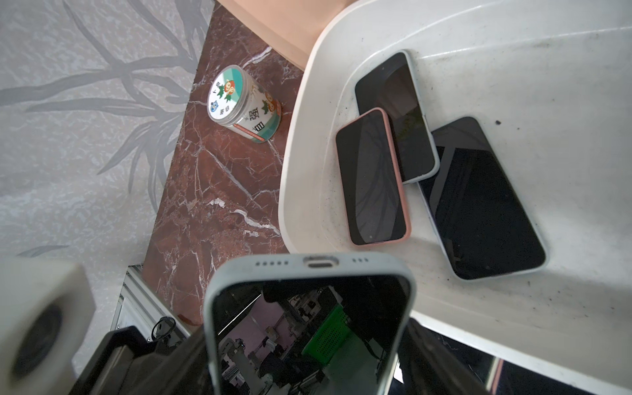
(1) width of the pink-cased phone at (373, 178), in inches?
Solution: 2.9 in
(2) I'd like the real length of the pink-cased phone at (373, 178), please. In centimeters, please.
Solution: 14.6 cm
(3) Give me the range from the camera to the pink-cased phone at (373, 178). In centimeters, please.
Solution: 26.1 cm
